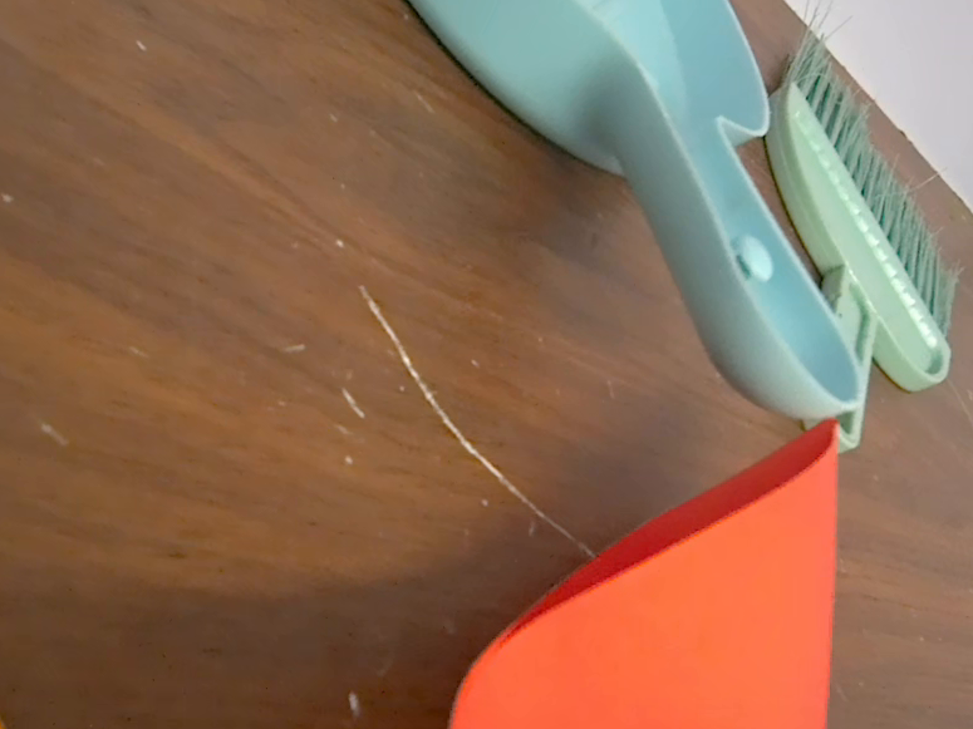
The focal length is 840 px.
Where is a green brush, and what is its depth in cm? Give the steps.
Pixel: (865, 236)
Edge pixels: (786, 75), (937, 381)
Apparent size = √((937 - 786)² + (381 - 75)²) = 341 px
Real size ≈ 12.2 cm
Depth = focal length · real size / apparent size = 840 · 12.2 / 341 = 30.1 cm
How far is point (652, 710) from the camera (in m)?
0.139
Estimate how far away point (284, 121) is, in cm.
13.9
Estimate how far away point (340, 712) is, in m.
0.111
